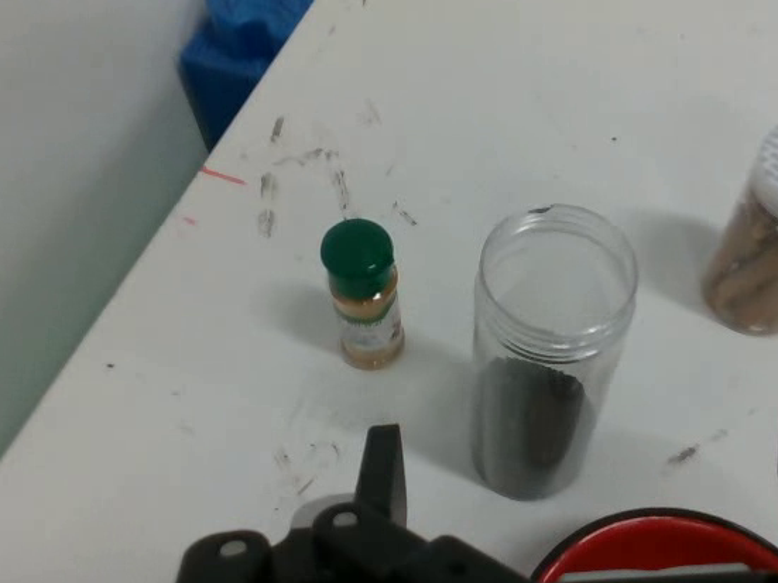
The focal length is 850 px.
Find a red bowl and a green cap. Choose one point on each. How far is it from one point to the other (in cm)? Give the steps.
Red bowl: pixel (651, 537), depth ≈ 40.0 cm
Green cap: pixel (356, 247), depth ≈ 42.5 cm
Gap across the image ≈ 19.7 cm
Depth gap = 42.5 - 40.0 = 2.5 cm
Distance = √(gap across the image² + depth gap²) = √(19.7² + 2.5²) = 19.9 cm
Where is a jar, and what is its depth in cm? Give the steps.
Location: (557, 275)
Edge pixels: (473, 344), (618, 360)
Span in pixels = √((618 - 473)² + (360 - 344)²) = 146 px
Physical span ≈ 6.0 cm
Distance = focal length × physical span / span in pixels = 850 × 6.0 / 146 = 34.9 cm
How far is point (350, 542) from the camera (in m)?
0.129
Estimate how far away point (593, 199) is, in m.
0.568
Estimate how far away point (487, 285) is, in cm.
32.6
